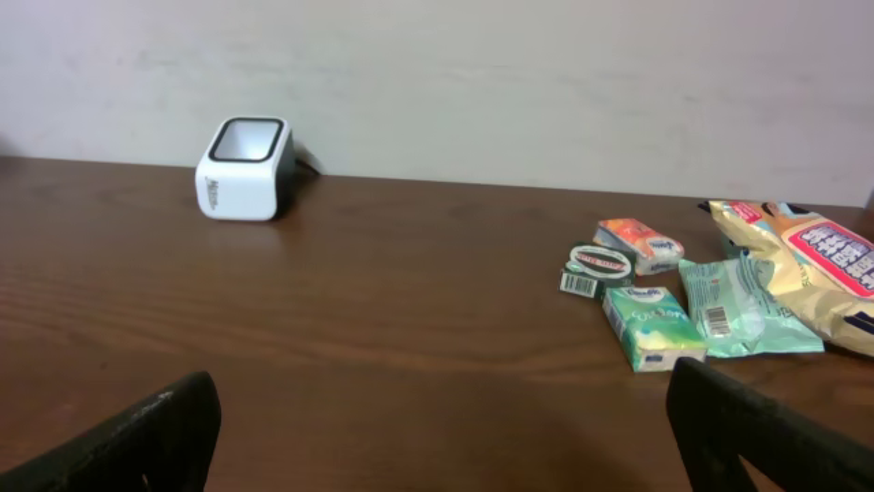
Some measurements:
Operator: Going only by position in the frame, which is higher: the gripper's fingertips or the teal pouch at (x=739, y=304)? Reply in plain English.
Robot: In the frame, the teal pouch at (x=739, y=304) appears higher than the gripper's fingertips.
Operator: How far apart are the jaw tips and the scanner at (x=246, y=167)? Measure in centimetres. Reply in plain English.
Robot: 44.6 cm away.
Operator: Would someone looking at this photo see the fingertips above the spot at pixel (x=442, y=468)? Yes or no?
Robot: Yes.
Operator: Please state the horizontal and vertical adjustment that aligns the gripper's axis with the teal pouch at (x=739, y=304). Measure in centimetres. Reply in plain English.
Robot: Move 24.5 cm to the right and 11.9 cm down.
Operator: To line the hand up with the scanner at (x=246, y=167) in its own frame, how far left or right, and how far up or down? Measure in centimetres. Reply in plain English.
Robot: The in-plane displacement from the gripper axis to the scanner at (x=246, y=167) amounts to 20.4 cm to the left and 5.1 cm down.
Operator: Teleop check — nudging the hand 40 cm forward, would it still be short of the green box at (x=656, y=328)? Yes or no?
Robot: No
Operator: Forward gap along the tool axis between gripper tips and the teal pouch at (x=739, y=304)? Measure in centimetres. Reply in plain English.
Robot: Around 23.1 cm forward.
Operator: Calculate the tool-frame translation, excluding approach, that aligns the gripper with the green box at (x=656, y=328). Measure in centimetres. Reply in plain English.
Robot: The alignment correction needed for the green box at (x=656, y=328) in gripper coordinates is 16.7 cm to the right and 12.4 cm down.
